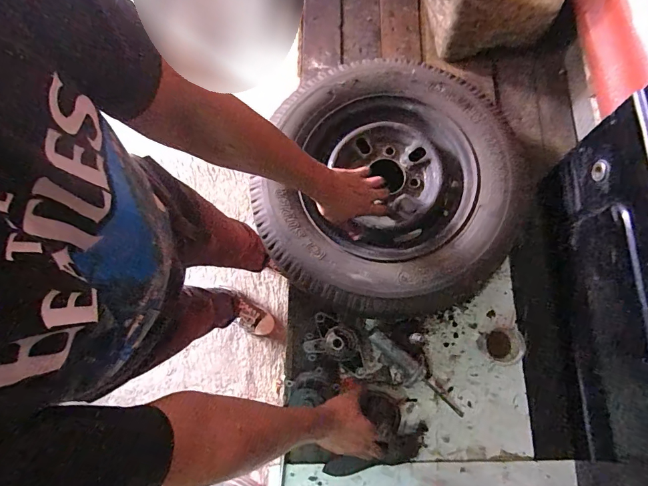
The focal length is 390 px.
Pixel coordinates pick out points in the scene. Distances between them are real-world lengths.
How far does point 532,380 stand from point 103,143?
0.801m

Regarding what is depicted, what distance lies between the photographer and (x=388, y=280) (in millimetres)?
666

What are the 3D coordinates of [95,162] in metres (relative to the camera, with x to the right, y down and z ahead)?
(-0.176, -0.062, 0.300)

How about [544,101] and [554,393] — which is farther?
[544,101]

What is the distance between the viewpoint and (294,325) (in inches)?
32.08

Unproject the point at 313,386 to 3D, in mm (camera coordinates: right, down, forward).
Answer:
(-19, 267, 726)

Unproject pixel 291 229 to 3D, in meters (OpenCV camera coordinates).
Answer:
(-0.057, -0.023, 0.692)

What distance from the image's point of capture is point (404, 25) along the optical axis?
0.931m

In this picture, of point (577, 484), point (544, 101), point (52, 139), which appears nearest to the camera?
point (52, 139)

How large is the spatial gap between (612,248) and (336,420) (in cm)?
50.3

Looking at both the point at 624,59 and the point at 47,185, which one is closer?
the point at 47,185

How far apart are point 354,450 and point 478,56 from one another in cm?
89.4

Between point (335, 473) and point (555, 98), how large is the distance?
0.908 m

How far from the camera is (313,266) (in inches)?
27.06

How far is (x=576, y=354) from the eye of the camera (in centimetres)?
69.4

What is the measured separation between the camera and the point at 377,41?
3.047 ft

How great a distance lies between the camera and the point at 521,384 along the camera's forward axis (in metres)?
0.743

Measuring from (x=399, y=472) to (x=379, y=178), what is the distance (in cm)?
53.9

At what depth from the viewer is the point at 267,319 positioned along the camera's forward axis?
1399 millimetres

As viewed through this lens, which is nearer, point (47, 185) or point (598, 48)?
point (47, 185)

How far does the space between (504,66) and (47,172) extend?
96.9 cm

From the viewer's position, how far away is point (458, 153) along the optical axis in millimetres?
729

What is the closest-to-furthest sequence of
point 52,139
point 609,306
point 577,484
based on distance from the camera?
point 52,139, point 609,306, point 577,484
